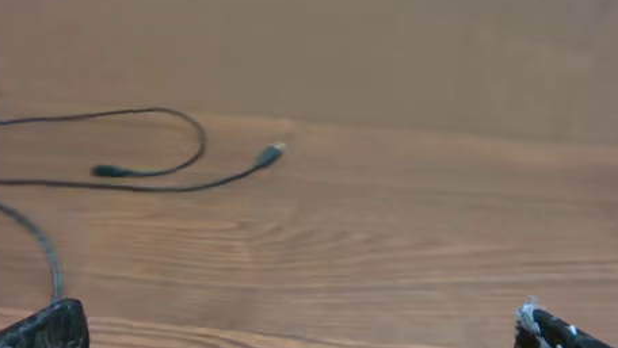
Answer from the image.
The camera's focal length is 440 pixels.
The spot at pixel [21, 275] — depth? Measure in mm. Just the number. 337
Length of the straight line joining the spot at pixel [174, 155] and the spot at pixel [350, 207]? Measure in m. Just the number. 0.221
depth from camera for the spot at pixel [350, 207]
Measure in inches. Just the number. 17.2
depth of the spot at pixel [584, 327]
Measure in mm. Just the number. 318
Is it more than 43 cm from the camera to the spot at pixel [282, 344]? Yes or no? No
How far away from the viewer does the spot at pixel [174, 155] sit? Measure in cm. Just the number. 51.6
